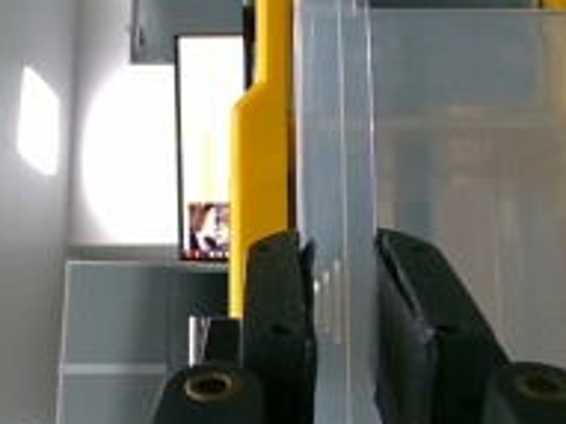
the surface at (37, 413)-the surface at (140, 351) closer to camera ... The surface at (140, 351).
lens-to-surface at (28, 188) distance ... 3.60m.
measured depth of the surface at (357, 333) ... 0.09m.
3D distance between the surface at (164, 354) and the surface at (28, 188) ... 2.05m.
